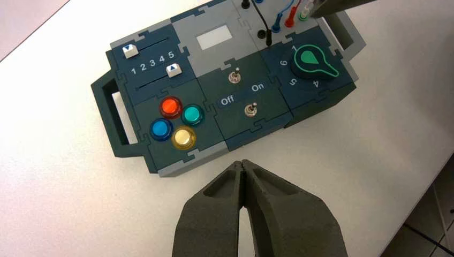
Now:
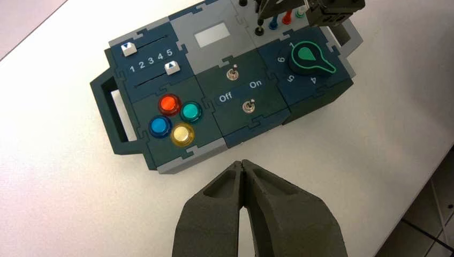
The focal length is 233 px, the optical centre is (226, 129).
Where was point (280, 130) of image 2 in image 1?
[281, 133]
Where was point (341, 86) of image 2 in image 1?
[343, 90]
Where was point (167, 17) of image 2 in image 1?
[169, 20]
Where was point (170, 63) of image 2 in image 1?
[172, 66]
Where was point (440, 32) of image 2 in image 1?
[443, 36]
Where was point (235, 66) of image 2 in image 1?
[237, 69]
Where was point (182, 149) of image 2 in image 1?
[183, 152]
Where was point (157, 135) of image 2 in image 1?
[158, 138]
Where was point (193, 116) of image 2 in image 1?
[194, 119]
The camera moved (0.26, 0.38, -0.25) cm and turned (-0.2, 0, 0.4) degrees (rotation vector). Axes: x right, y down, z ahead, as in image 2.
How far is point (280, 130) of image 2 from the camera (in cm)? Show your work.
In image 1: (281, 133)
Lens distortion: small
Without the rotation = (281, 133) rotated by (0.2, 0, -0.4) degrees = (281, 132)
Parallax in y = 132 - 130 = 2 px, too small to triangulate
Depth ≈ 40.7 cm
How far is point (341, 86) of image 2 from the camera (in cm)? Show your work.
In image 1: (343, 90)
Lens distortion: small
Without the rotation = (343, 90) rotated by (0.2, 0, -0.4) degrees = (343, 88)
Parallax in x = 343 - 341 = 2 px, too small to triangulate
Depth ≈ 32.7 cm
